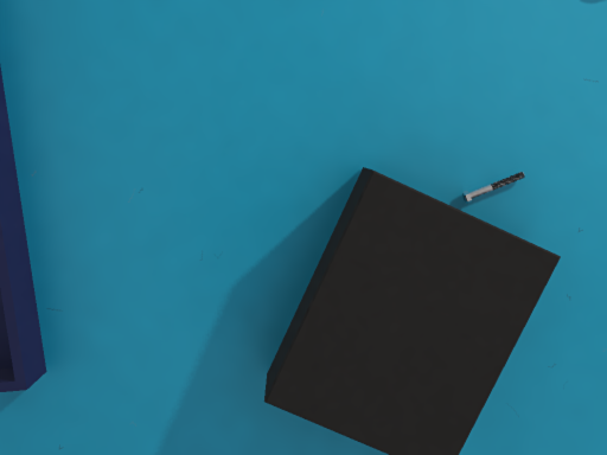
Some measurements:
(1) Along the viewing direction, how far away is the box at pixel x=407, y=321? Round it. Write numbers in words.
Solution: twenty-three centimetres
(2) Along the viewing direction, how far away is the point at x=542, y=454? Round it. Write numbers in words.
Solution: twenty-seven centimetres
(3) Along the viewing direction, how far away is the bolt at pixel x=491, y=187? Round it. Write numbers in words.
Solution: twenty-five centimetres
(4) Along the viewing direction, how far away is the point at x=370, y=83? Round it. Write numbers in words.
Solution: twenty-four centimetres
